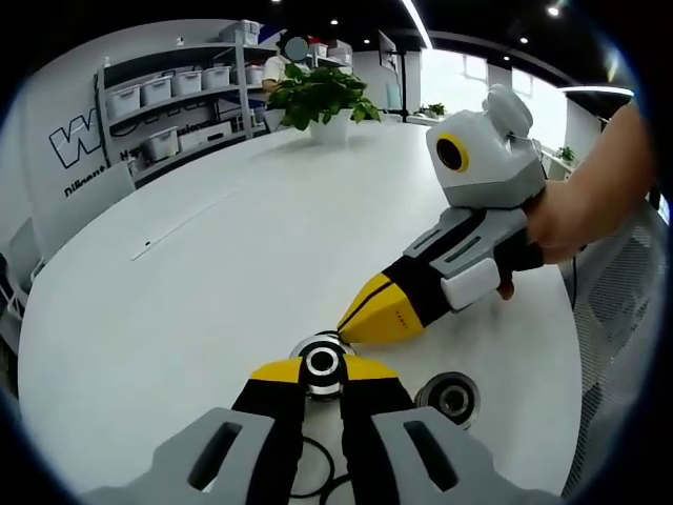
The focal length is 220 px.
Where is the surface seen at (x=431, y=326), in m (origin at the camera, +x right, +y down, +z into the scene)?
(0.078, 0.055, 0.157)

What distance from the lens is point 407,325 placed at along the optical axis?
11.8 centimetres

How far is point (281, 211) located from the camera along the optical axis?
31.1cm

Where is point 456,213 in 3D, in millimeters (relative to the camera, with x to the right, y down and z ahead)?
(91, -32, 142)

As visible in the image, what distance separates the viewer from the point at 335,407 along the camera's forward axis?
115 millimetres

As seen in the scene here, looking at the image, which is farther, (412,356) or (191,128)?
(191,128)

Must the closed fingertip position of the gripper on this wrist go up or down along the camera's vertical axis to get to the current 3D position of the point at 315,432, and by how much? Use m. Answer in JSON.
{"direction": "down", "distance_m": 0.047}

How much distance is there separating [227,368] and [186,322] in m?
0.07

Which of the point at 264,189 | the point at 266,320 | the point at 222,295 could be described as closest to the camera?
the point at 266,320

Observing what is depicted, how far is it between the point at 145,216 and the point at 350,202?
1.479 ft

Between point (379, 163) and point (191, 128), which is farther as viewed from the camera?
point (191, 128)

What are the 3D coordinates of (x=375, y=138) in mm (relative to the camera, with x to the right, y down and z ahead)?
(174, -470, 786)

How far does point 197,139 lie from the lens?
5.876ft

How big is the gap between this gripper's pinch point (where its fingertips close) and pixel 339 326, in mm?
28

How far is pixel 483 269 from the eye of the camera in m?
0.10

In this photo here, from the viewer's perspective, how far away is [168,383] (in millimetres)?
117

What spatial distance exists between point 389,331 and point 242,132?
2.61 meters

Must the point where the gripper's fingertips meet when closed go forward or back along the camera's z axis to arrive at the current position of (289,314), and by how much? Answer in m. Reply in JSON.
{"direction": "forward", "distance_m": 0.059}

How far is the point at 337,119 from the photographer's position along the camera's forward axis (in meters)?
0.63

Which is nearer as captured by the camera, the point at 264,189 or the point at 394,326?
the point at 394,326

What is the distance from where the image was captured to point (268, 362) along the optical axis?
0.14m

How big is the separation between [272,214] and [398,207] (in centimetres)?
18.1

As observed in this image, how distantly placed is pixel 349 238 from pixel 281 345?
14.5 centimetres

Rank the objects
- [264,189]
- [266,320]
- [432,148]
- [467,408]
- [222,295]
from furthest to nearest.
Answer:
[264,189] > [222,295] > [266,320] > [432,148] > [467,408]

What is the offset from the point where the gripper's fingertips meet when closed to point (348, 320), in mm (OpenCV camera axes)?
(7, -19, 19)

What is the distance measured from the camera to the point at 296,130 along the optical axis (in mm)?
1070

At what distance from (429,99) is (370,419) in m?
5.88
